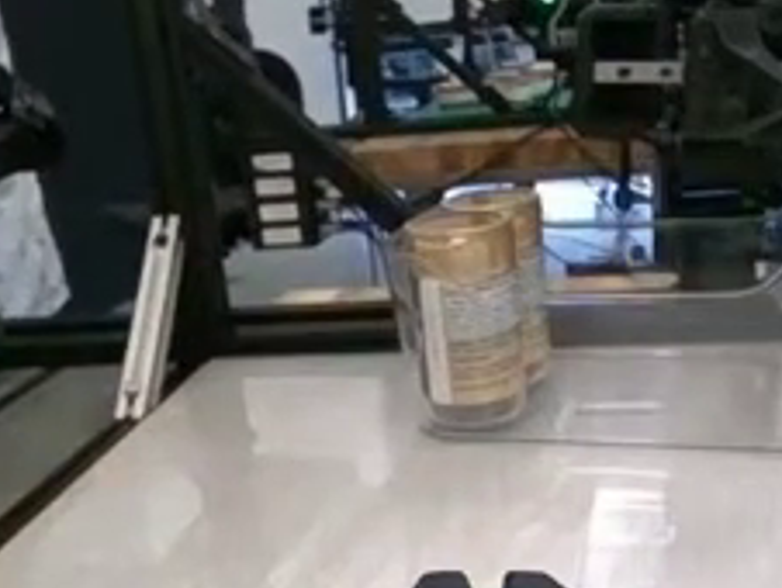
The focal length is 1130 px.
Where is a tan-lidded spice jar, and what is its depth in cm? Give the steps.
Pixel: (461, 268)
Opposite edges: (453, 207), (472, 428)
Size in pixels = sqrt((472 - 453)^2 + (428 - 207)^2) = 222 px
Physical size ≈ 12.1 cm
Distance from the camera = focal length * physical size / size in pixels = 1130 * 12.1 / 222 = 61.6 cm
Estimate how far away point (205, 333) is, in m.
0.827
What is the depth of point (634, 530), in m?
0.499
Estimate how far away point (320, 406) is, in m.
0.698
